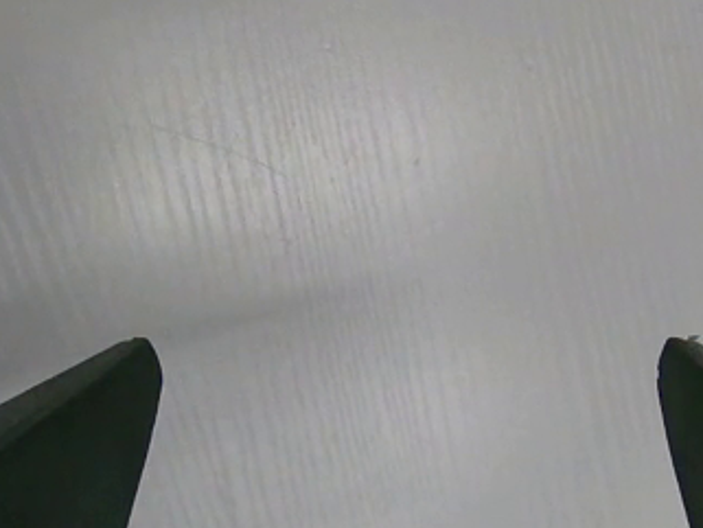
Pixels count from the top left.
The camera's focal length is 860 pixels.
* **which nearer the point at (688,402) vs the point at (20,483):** The point at (20,483)
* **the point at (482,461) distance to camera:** 26.5 cm
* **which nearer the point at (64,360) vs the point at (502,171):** The point at (64,360)
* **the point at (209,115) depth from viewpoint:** 23.1 cm
